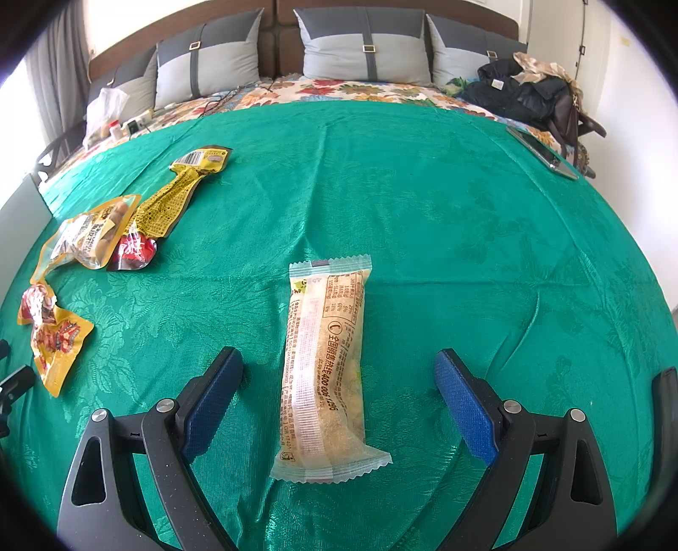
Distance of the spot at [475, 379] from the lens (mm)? 83 millimeters
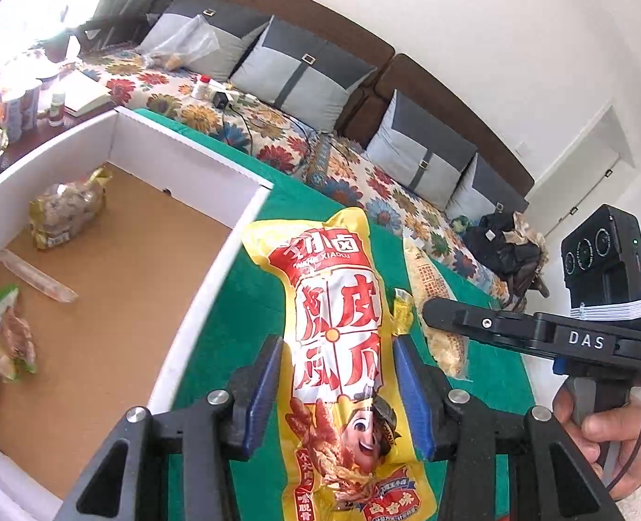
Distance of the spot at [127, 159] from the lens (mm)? 389 millimeters
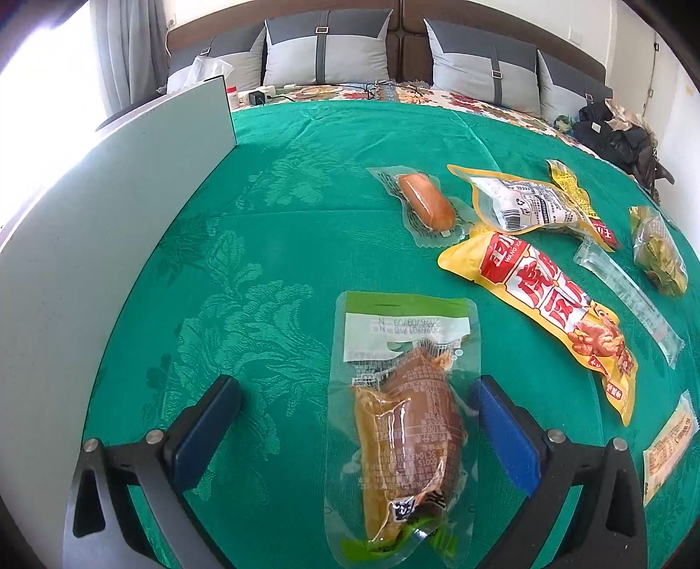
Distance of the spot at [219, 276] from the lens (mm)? 152 millimeters
